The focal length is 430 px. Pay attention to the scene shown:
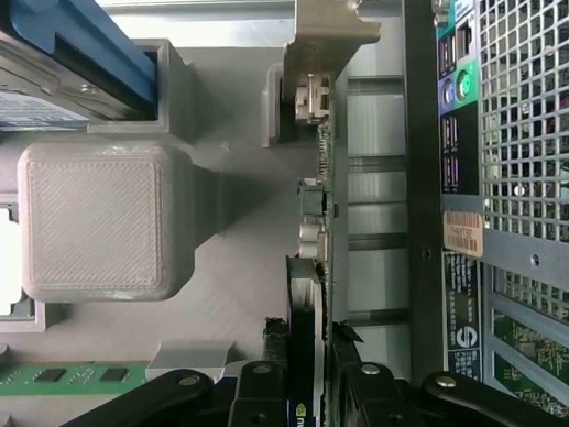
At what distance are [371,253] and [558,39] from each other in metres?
0.130

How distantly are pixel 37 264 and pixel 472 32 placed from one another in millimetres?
167

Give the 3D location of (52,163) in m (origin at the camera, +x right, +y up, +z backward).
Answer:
(-0.040, 0.009, -0.074)

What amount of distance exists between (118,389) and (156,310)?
3.9 cm

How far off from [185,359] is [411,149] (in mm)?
144

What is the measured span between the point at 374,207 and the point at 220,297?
0.090 m

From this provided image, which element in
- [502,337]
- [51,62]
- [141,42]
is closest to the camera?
[51,62]

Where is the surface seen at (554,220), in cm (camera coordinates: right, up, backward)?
(7.7, -0.2, -12.2)

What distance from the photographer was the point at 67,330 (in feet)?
0.699

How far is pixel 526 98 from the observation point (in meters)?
0.133

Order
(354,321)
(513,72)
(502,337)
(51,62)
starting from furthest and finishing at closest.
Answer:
(354,321) → (502,337) → (513,72) → (51,62)

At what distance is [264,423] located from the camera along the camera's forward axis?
0.081 meters

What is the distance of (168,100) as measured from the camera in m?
0.173

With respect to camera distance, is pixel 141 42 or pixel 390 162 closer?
pixel 141 42

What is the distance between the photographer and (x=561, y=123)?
117mm

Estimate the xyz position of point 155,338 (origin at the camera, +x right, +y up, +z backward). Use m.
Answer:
(-0.063, -0.062, -0.215)

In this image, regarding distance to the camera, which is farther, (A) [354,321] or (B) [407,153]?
(A) [354,321]

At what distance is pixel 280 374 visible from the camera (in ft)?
0.335

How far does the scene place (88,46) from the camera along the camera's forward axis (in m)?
0.113

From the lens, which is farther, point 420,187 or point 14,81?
point 420,187

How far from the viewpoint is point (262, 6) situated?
21.5 centimetres

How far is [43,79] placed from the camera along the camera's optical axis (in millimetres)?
116

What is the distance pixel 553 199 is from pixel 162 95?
0.142 m
